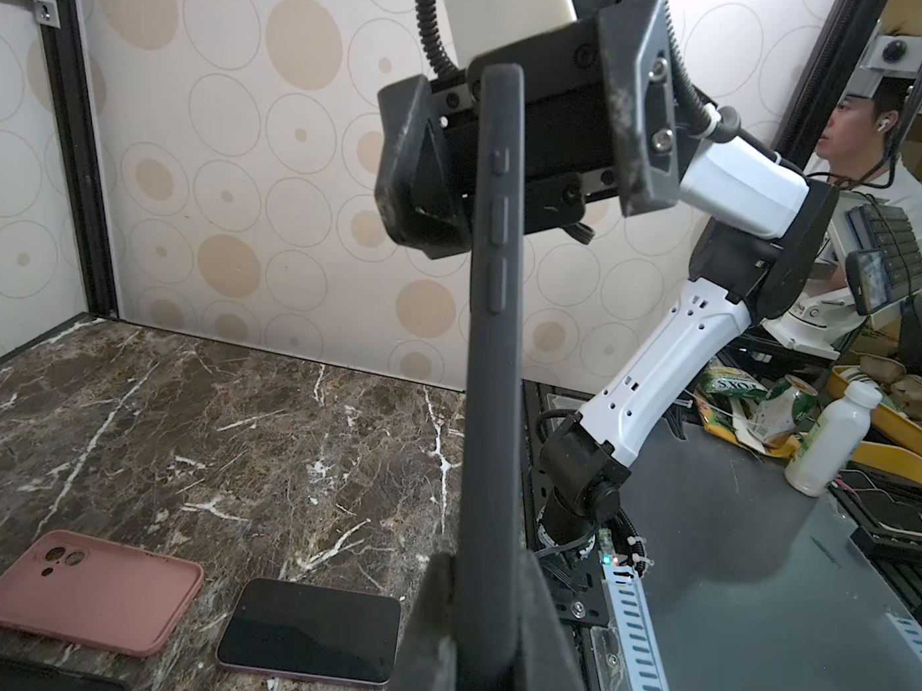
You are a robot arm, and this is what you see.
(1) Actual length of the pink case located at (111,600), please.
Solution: 0.153 m
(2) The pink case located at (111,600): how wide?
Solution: 0.086 m
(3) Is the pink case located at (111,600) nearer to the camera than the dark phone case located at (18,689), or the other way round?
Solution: the dark phone case
